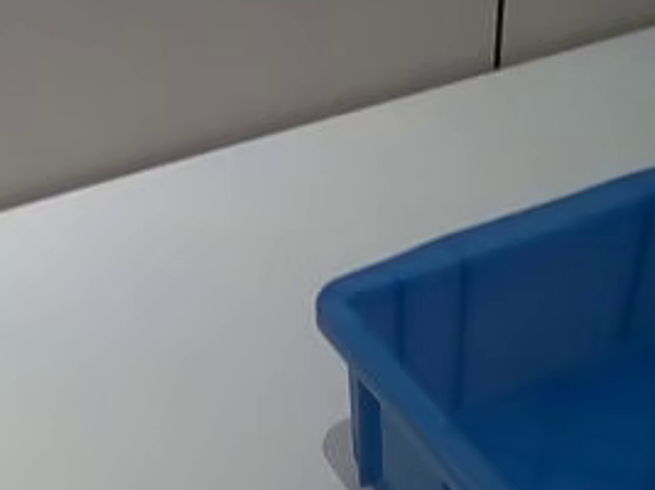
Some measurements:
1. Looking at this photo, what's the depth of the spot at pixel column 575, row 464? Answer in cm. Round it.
Roughly 32 centimetres from the viewpoint.
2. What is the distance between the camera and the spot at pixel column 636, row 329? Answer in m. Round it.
0.36 metres from the camera.
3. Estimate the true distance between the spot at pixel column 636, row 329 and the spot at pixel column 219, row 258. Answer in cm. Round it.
approx 18 centimetres
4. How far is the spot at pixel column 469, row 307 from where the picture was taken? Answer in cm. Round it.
31 centimetres.
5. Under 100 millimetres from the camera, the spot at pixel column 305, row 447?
nope
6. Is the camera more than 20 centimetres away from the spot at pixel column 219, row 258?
yep
